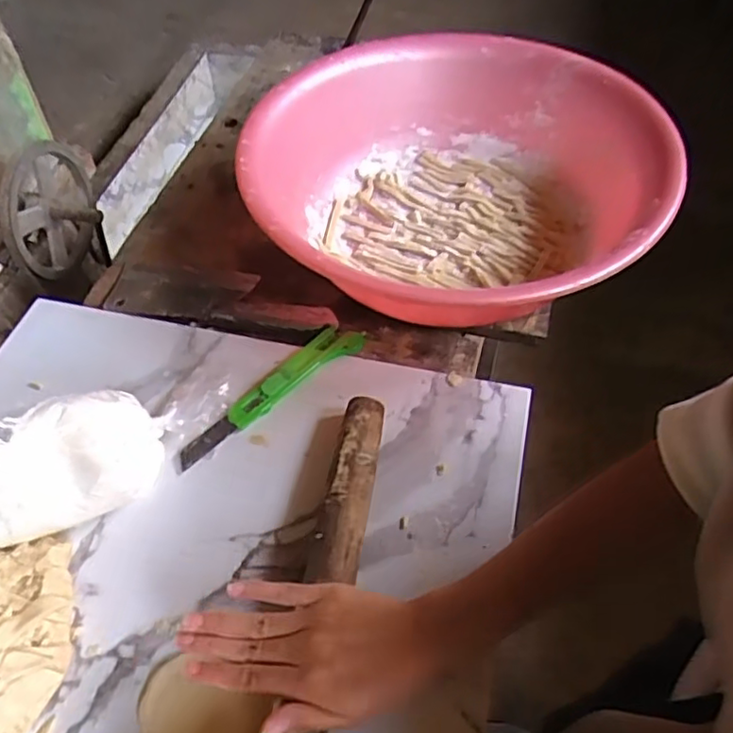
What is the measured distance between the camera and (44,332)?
24.19 inches

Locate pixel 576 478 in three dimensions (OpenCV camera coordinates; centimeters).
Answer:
(56.3, 30.0, 169.8)

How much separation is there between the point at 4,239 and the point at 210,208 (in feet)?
1.07

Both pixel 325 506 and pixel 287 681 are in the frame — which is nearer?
pixel 287 681

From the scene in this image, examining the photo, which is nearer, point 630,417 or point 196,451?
point 196,451

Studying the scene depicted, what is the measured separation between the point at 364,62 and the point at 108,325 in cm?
41.3

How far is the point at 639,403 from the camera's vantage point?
5.700ft

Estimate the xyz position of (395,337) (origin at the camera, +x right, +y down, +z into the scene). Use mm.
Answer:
(28, -28, 615)

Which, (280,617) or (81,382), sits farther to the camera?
(81,382)

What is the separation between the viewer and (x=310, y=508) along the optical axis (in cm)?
50.4

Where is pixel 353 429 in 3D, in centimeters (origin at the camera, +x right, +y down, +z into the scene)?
(-1.0, 5.0, 50.4)

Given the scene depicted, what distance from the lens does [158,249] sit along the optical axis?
0.69 metres

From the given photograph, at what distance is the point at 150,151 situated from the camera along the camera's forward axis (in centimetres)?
198.5

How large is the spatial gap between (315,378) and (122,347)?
0.20m

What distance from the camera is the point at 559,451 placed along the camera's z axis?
171.9 cm

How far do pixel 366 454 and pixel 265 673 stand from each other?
0.17 m

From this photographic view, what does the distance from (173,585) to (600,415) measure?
1.48m

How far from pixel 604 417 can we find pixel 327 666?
1.50 metres

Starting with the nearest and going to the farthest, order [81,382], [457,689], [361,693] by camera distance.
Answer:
[361,693]
[457,689]
[81,382]

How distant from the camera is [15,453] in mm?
450

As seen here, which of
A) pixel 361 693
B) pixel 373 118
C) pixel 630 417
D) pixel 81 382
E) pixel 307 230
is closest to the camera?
pixel 361 693

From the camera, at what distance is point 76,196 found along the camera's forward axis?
1.01 meters

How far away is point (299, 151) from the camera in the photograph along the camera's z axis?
68.2cm
